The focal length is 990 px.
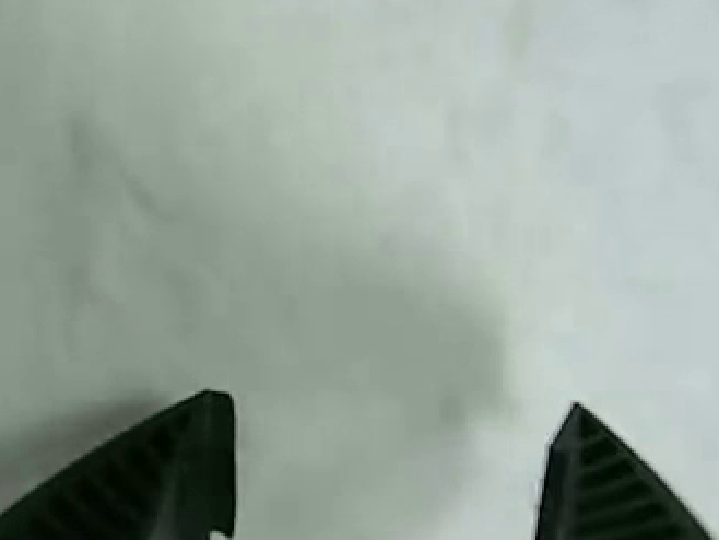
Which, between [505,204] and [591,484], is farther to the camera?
[505,204]

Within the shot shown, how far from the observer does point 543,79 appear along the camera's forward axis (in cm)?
14.0

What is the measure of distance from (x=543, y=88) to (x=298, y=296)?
0.145ft

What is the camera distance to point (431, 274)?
5.39 inches

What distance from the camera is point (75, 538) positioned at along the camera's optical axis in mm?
98

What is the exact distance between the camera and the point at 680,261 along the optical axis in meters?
0.15

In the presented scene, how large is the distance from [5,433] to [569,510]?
69mm

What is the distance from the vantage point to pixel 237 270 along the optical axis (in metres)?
0.13

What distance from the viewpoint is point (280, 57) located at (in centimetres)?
13.1

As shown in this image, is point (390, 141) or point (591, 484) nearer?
point (591, 484)

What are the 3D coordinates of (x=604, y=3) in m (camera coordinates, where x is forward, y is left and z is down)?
(0.141, -0.033, -0.037)

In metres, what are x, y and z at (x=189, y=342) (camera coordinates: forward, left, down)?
(0.129, 0.022, 0.010)

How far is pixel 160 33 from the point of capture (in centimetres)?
12.7

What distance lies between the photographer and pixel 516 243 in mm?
140

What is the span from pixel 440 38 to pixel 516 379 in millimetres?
48

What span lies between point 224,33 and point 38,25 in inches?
0.94

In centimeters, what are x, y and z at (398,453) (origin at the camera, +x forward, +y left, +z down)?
(13.7, -0.5, 2.5)

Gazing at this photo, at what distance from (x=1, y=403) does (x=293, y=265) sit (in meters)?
0.04

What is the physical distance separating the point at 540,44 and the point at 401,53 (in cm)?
2.0

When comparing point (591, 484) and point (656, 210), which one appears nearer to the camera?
point (591, 484)

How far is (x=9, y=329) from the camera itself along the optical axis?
124 mm
